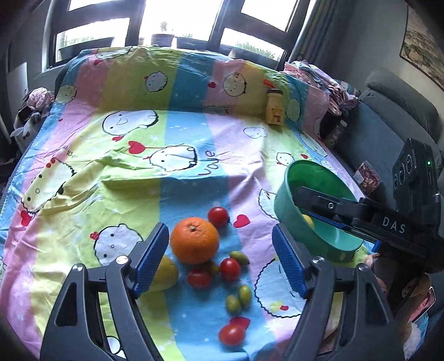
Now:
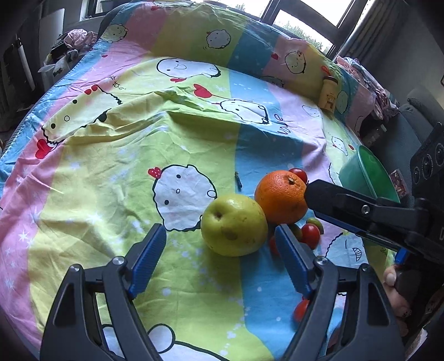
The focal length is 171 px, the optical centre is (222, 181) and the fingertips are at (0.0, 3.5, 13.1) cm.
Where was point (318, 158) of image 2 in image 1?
[248, 188]
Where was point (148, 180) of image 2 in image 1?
[90, 242]
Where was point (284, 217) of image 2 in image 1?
[191, 259]
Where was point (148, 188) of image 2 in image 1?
[91, 248]
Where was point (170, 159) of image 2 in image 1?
[105, 223]
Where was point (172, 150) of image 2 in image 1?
[106, 215]
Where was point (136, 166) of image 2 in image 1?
[84, 231]
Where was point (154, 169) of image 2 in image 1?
[93, 233]
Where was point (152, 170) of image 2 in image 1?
[92, 234]
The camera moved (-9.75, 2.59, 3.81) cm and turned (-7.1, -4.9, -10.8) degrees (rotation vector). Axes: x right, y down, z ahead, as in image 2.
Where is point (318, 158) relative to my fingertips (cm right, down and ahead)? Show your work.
Match in image 1: (248, 188)
Lens distortion: too large to triangulate
Estimated depth: about 26.5 cm
Right of the camera: about 17.0 cm
Down from the camera: about -4.0 cm
Offset = (right, down, depth) - fingertips = (17.0, -4.0, 26.5) - (0.0, 3.5, 13.1) = (17.0, -7.5, 13.4) cm
Would closing now pinch that exact spot? no
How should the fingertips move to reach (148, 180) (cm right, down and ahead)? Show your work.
Match in image 1: (90, 242)
Lens distortion: too large to triangulate
Estimated depth: about 14.0 cm
Right of the camera: about -6.6 cm
Down from the camera: about -0.1 cm
Offset = (right, down, depth) - fingertips = (-6.6, -0.1, 14.0) - (0.0, 3.5, 13.1) = (-6.6, -3.6, 0.9) cm
Would closing now pinch that exact spot? no
